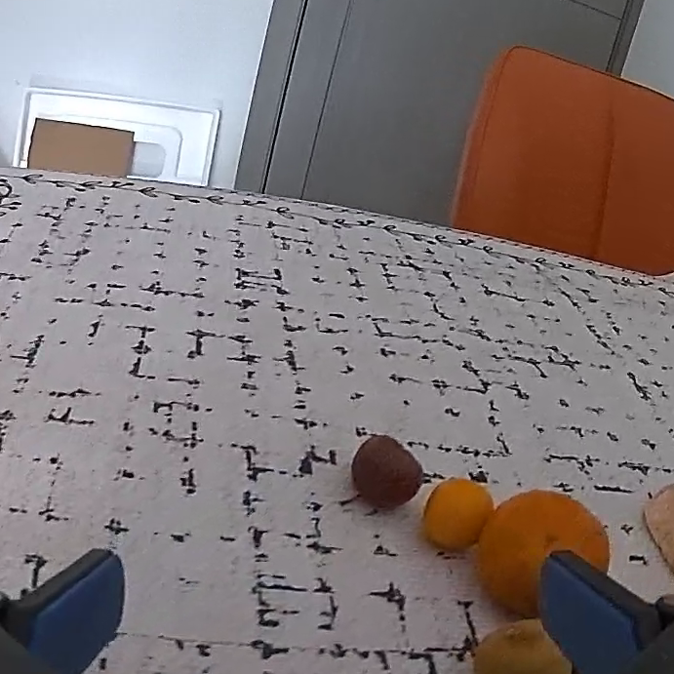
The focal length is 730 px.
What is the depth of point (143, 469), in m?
0.237
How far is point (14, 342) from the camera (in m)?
0.284
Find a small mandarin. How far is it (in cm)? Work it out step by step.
Pixel: (455, 514)
Edges: (437, 550), (471, 481)
Span in pixels = √((471 - 437)² + (550 - 481)²) = 77 px
True span ≈ 2.6 cm
Distance from the camera = focal length × true span / span in pixels = 730 × 2.6 / 77 = 24.6 cm
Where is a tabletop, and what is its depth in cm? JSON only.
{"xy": [165, 360], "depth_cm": 29.4}
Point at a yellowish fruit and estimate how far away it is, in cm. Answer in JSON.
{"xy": [521, 663], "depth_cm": 18.4}
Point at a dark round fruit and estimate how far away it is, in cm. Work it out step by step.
Pixel: (385, 472)
Edges: (358, 449), (409, 501)
Span in pixels = √((409 - 358)² + (501 - 449)²) = 73 px
True span ≈ 2.5 cm
Distance from the camera = focal length × true span / span in pixels = 730 × 2.5 / 73 = 25.0 cm
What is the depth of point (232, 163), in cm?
166.5
